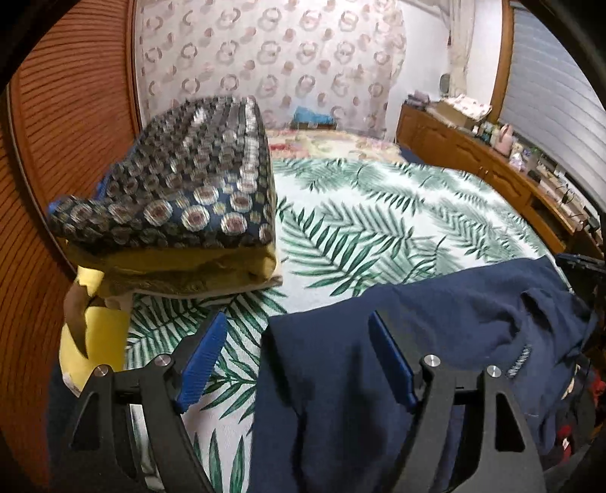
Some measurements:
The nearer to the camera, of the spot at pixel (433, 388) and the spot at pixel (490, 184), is the spot at pixel (433, 388).
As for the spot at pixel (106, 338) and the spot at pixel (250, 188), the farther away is the spot at pixel (106, 338).
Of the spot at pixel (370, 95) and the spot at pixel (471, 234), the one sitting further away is the spot at pixel (370, 95).
